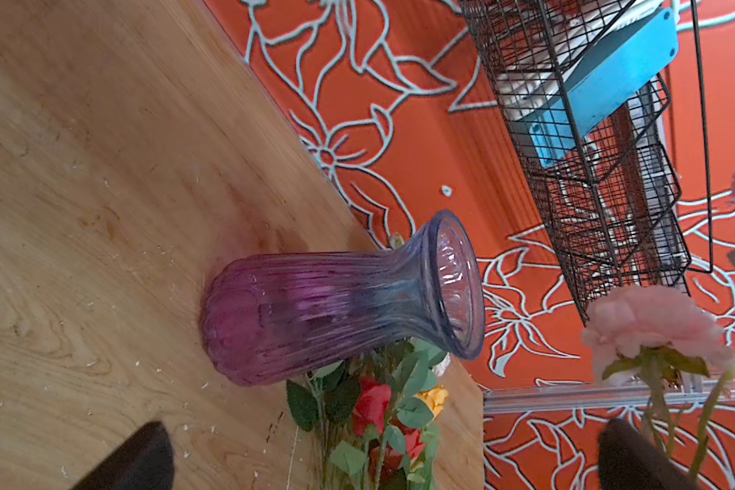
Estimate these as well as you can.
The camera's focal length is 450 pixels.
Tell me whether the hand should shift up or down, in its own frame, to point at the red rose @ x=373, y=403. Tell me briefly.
The gripper should go down.
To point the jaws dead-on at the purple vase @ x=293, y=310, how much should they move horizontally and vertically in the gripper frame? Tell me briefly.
It's 6.4 centimetres to the left and 14.7 centimetres down.
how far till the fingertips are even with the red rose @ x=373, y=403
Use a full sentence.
Along the tool axis, the red rose @ x=373, y=403 sits beyond the tool tip by 27.3 centimetres.
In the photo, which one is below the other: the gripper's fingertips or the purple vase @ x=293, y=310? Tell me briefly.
The gripper's fingertips appear below the purple vase @ x=293, y=310 in the photo.
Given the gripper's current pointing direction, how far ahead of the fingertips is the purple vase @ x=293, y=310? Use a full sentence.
Projected onto the approach axis, the distance from the fingertips to the purple vase @ x=293, y=310 comes to 20.8 centimetres.
